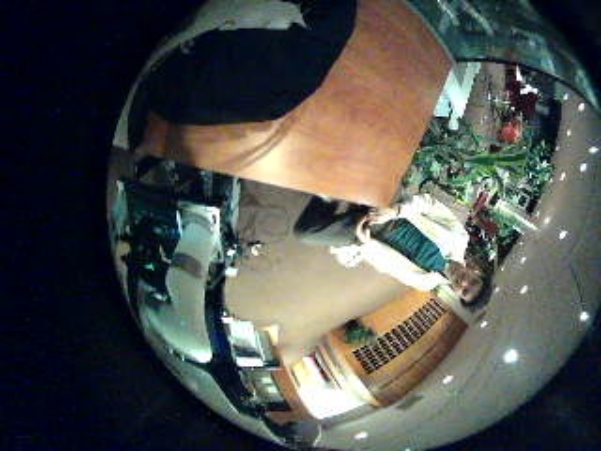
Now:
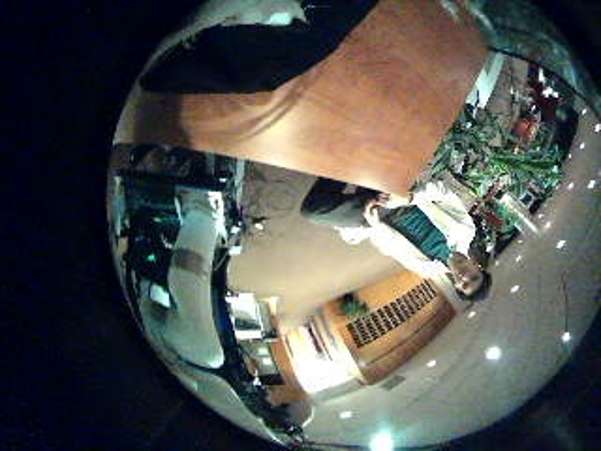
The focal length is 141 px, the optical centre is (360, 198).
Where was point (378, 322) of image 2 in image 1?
[386, 346]
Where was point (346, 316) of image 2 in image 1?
[352, 344]
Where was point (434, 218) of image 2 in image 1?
[425, 230]
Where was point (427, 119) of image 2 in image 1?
[396, 135]
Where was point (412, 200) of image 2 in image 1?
[399, 212]
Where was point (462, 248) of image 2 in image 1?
[458, 257]
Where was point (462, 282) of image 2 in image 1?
[462, 289]
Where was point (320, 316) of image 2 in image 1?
[324, 346]
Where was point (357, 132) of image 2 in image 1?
[334, 152]
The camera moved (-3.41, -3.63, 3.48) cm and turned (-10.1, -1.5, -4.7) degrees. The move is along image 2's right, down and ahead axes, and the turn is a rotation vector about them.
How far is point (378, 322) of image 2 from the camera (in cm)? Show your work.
Match in image 1: (386, 346)
Lens distortion: too large to triangulate
Depth by eye: about 343.2 cm
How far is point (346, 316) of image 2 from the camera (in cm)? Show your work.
Match in image 1: (352, 344)
Lens distortion: too large to triangulate
Depth by eye: about 334.6 cm
